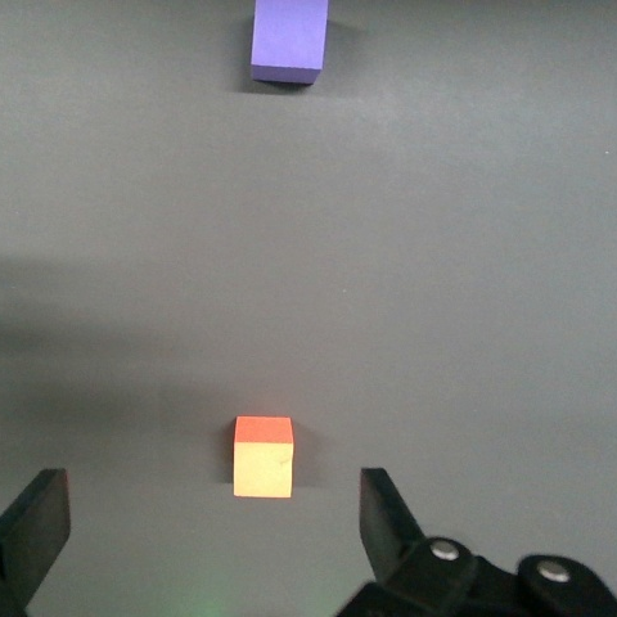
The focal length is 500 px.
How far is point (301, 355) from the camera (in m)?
0.543
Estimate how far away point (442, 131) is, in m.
0.487
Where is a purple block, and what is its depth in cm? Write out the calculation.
Position in the image: (289, 26)
Edges: (254, 37), (324, 42)
Apparent size = sqrt((324 - 254)^2 + (42 - 37)^2) = 70 px
Real size: about 6.1 cm
Distance = focal length * real size / apparent size = 500 * 6.1 / 70 = 43.6 cm
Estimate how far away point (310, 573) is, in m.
0.601
